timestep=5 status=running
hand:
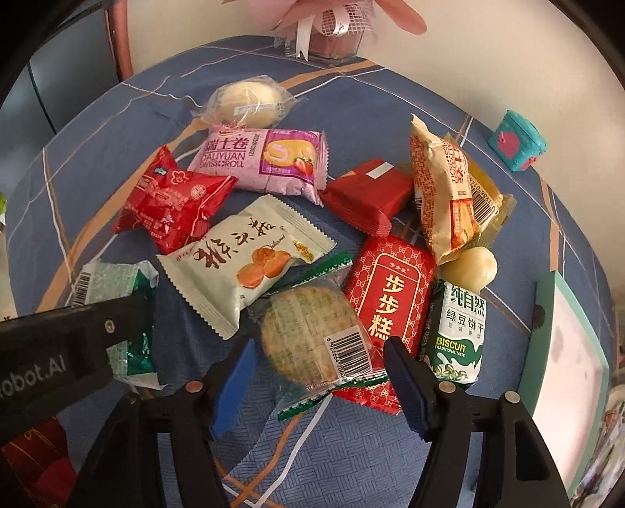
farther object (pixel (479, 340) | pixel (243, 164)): Pixel (243, 164).
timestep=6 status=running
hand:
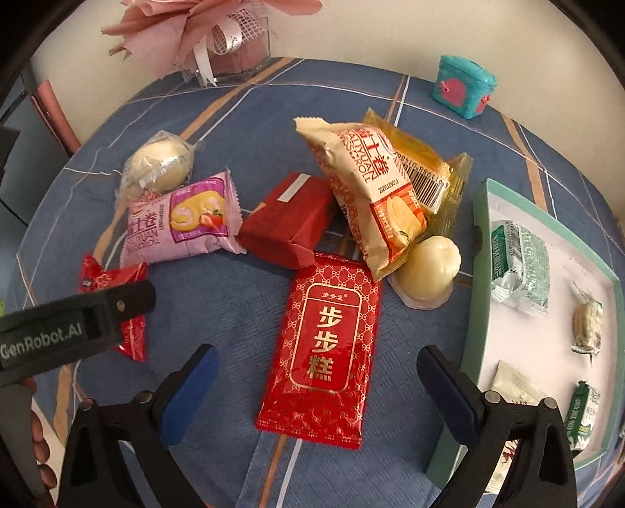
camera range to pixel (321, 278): 0.140 m.
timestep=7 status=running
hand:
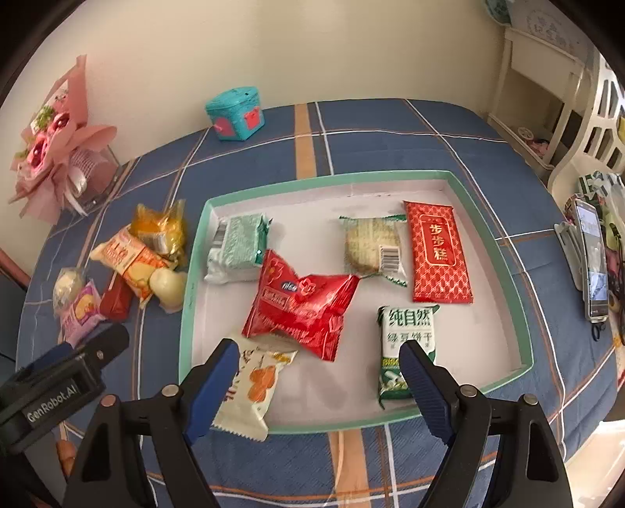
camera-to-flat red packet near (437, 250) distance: 0.203 m.
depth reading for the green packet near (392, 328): 0.162 m.
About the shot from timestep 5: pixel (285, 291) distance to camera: 0.123 m.
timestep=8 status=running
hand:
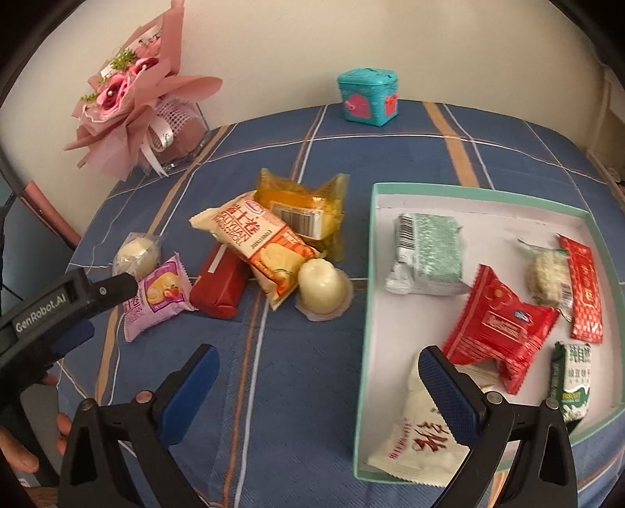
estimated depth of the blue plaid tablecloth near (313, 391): 0.156 m.
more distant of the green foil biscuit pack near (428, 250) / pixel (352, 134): Pixel (352, 134).
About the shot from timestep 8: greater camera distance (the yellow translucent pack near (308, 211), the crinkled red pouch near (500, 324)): The yellow translucent pack.
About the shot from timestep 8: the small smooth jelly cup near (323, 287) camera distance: 0.162 m.
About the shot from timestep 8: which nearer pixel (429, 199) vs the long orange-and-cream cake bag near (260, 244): The long orange-and-cream cake bag near (260, 244).
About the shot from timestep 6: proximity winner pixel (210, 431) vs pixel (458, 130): Pixel (210, 431).
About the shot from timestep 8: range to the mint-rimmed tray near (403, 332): 0.162 m.
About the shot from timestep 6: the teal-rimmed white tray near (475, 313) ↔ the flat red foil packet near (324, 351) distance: 0.100 m.
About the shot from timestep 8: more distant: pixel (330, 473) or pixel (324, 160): Pixel (324, 160).
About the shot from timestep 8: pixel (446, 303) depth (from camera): 0.163 m.
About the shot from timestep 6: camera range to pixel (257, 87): 0.259 m.
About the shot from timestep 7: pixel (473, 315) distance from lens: 0.181 m.
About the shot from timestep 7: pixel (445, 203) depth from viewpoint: 0.245 m.
